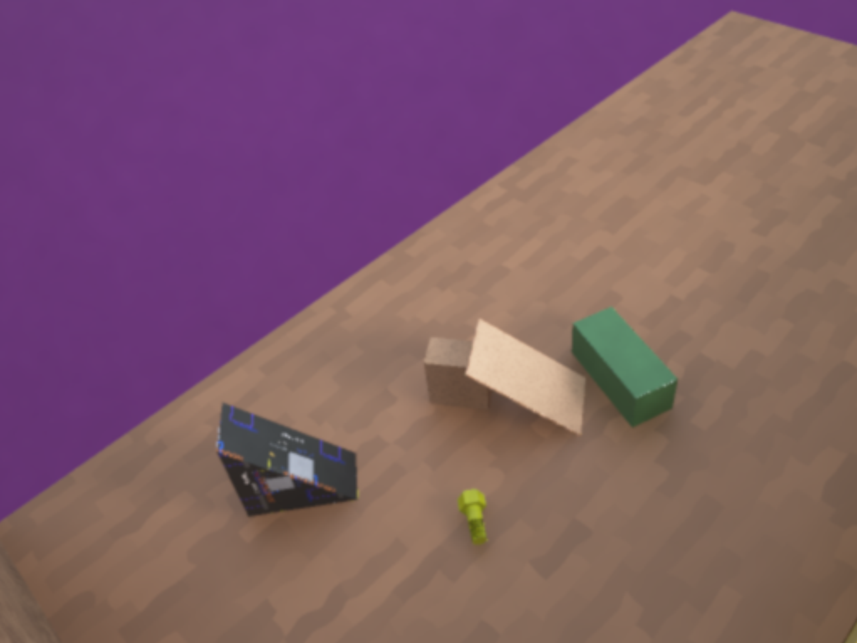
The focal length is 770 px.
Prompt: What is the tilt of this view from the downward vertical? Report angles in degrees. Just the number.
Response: 43

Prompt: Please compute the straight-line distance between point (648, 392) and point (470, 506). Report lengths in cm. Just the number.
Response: 28.6

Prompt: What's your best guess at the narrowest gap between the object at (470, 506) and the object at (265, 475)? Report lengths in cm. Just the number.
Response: 13.7

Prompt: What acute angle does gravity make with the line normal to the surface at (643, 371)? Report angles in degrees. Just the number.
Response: 0

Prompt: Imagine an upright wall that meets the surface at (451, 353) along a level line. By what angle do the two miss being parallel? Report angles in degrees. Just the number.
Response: 90

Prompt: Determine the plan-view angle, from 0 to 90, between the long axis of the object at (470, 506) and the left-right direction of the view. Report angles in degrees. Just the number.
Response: 82

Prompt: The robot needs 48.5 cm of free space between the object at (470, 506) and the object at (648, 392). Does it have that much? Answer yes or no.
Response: no

